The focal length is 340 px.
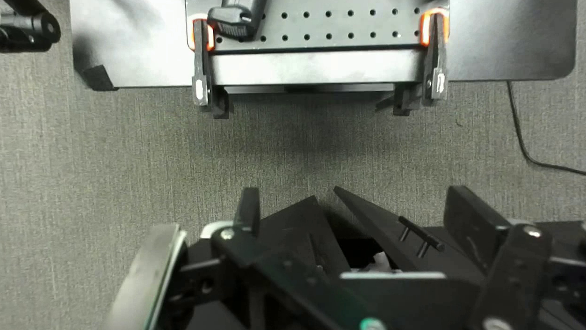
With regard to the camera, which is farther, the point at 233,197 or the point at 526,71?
the point at 233,197

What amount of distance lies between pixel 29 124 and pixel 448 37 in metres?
1.302

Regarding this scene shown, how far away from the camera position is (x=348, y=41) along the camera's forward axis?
0.394 m

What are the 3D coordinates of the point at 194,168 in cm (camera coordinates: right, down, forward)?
(-33.2, 1.1, 116.0)

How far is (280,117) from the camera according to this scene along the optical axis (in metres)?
1.145

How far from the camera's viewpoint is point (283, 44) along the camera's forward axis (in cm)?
39.5

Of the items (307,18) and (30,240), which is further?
(30,240)

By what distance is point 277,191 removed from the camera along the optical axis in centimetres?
116.5

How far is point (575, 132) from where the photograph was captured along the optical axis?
1.125 m

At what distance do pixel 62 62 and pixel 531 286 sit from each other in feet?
4.532

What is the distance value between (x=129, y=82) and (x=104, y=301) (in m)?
1.080

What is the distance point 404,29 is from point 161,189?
99.1 centimetres

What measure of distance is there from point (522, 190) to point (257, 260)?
1.307 metres

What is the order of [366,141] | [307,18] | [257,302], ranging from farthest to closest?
[366,141], [307,18], [257,302]

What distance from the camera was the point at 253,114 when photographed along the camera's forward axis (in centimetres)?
114.6

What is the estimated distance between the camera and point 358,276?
0.315 feet

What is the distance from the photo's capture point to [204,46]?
381 millimetres

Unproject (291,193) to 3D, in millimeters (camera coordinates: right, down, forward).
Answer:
(-5, 97, 1166)

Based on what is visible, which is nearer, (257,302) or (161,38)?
(257,302)

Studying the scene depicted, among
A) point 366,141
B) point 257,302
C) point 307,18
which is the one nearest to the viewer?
point 257,302

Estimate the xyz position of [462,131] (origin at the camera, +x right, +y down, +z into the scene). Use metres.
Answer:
(0.558, -0.110, 1.131)

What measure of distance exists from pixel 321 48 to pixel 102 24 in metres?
0.258

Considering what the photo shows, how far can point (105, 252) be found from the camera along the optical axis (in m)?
1.183
